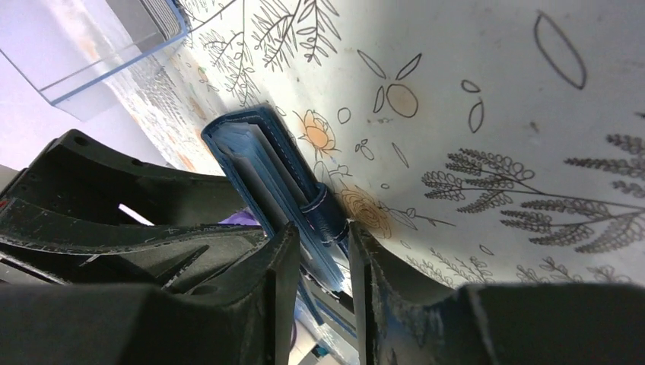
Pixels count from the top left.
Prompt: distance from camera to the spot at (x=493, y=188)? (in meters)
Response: 0.076 meters.

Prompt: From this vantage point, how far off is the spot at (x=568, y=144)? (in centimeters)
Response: It's 5.7 centimeters away.

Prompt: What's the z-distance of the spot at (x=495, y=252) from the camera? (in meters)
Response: 0.090 meters or so.

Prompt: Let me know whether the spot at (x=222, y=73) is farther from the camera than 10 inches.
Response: no

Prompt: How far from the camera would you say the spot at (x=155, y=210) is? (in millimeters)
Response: That's 218 millimeters.

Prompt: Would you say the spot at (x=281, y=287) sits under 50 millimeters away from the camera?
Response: no

